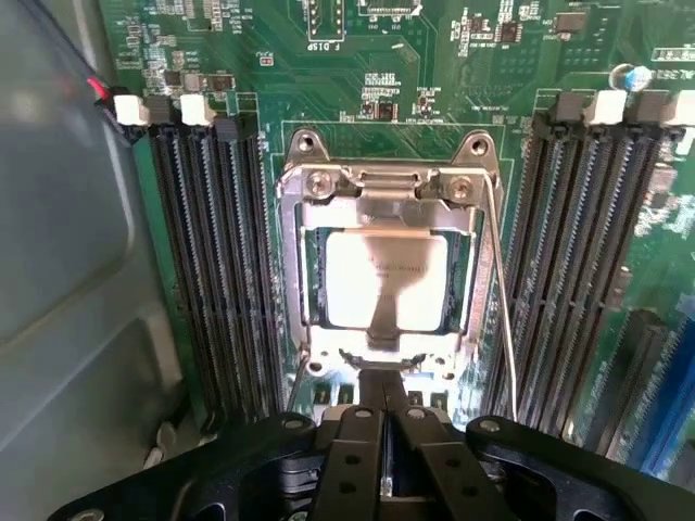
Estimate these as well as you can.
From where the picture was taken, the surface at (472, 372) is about 17.9 cm away.
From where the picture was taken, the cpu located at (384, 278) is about 15.5 cm away.
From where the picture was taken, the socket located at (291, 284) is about 16.6 cm away.
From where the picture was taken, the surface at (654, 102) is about 11.1 cm away.
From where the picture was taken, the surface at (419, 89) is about 13.2 cm away.
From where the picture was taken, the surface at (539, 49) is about 12.4 cm away.
